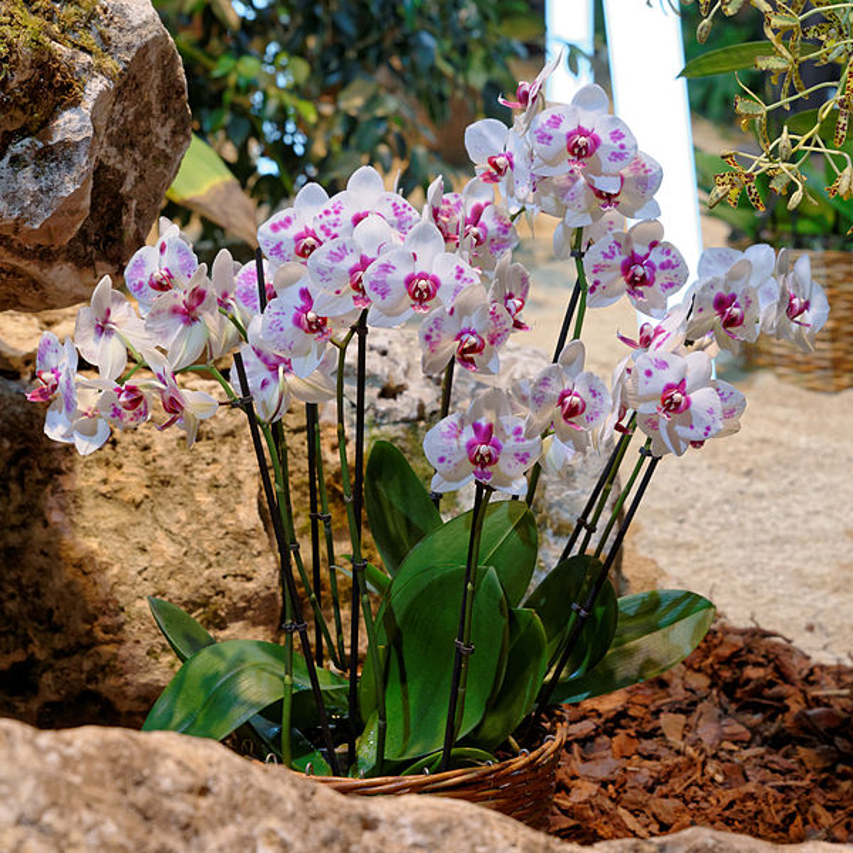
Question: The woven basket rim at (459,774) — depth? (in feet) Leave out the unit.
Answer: 4.0

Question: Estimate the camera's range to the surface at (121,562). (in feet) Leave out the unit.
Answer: 5.4

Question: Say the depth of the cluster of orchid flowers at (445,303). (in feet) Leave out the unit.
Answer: 3.8

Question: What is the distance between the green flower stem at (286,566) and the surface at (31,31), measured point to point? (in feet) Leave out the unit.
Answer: 1.8

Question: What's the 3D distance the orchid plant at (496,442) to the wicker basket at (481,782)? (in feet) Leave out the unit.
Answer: 0.9

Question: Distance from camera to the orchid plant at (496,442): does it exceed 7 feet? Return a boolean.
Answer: False

